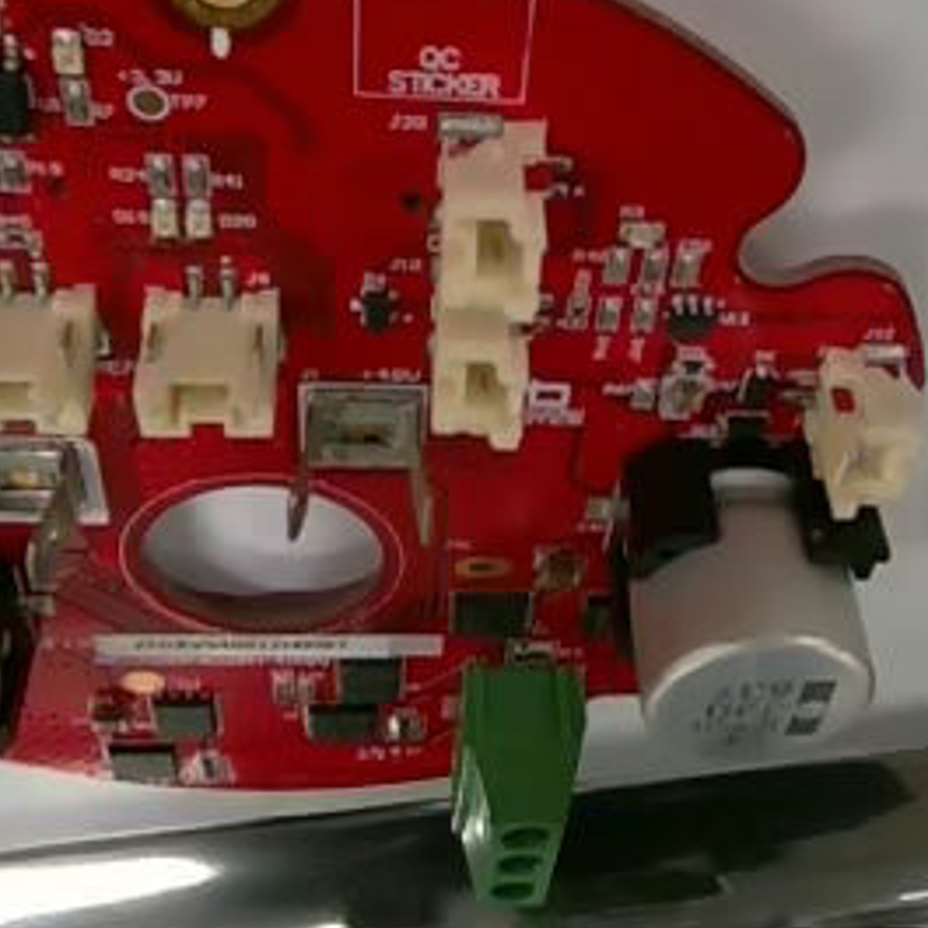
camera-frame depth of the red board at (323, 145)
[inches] 3.0 in
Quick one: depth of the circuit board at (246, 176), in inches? 3.1 in
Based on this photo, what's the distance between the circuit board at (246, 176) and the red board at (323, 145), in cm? 0.5 cm
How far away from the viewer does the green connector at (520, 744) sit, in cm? 11.2 cm
